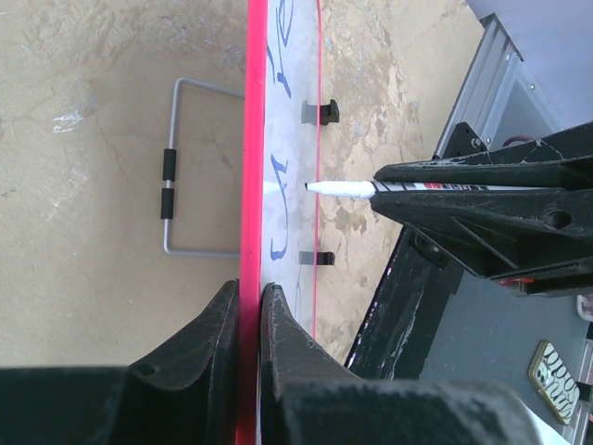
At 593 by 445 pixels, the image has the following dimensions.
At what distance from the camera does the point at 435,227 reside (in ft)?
0.673

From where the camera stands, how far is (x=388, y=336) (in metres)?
0.475

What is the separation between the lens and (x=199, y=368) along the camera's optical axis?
7.2 cm

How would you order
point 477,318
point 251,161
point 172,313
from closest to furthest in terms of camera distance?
point 251,161 → point 172,313 → point 477,318

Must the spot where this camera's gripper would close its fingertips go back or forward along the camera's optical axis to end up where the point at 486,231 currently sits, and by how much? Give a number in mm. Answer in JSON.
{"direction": "forward", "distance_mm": 47}

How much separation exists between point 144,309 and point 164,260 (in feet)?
0.143

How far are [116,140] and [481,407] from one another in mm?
334

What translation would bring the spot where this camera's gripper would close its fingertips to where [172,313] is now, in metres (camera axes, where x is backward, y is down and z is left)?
(-0.187, 0.053, 0.090)

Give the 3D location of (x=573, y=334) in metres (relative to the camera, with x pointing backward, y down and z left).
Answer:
(-0.733, 0.200, -0.495)

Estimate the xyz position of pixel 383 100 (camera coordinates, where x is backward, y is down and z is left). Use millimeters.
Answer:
(-491, -148, -105)

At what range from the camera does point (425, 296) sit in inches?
20.16

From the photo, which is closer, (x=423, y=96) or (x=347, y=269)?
(x=347, y=269)

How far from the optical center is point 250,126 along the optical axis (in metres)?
0.123

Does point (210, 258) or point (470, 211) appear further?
point (210, 258)

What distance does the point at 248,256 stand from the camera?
0.394 feet

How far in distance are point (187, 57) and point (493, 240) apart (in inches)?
11.48

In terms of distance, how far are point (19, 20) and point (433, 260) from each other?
0.489m

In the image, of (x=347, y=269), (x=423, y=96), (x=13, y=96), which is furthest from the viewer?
(x=423, y=96)

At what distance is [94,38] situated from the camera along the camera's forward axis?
307mm

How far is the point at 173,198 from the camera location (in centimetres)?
33.9

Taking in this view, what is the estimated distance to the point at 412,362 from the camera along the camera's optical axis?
493 mm

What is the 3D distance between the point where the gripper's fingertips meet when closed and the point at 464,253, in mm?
124

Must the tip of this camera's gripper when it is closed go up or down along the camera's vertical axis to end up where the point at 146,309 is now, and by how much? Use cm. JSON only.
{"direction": "down", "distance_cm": 4.6}

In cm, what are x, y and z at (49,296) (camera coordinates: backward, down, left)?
(-28.3, 5.5, 18.3)

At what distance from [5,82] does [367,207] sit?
14.22 inches

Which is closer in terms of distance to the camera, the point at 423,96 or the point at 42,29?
the point at 42,29
